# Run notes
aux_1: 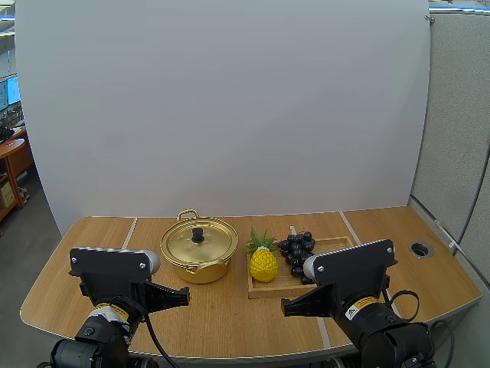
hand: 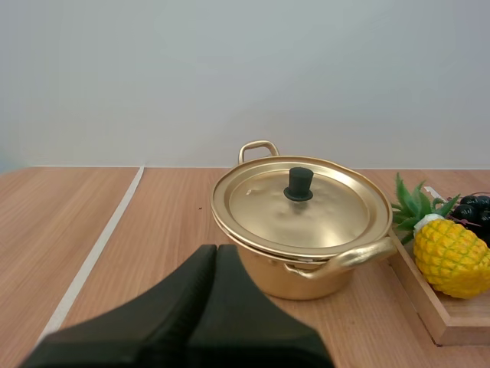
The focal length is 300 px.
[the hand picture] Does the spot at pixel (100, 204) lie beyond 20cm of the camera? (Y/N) Y
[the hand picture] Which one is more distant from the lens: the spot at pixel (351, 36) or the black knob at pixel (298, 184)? the spot at pixel (351, 36)
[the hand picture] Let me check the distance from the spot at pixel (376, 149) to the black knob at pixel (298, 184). 27.9cm
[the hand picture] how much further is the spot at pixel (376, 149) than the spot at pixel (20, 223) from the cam 13.0cm
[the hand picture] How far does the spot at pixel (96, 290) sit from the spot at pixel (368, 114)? 42.8cm
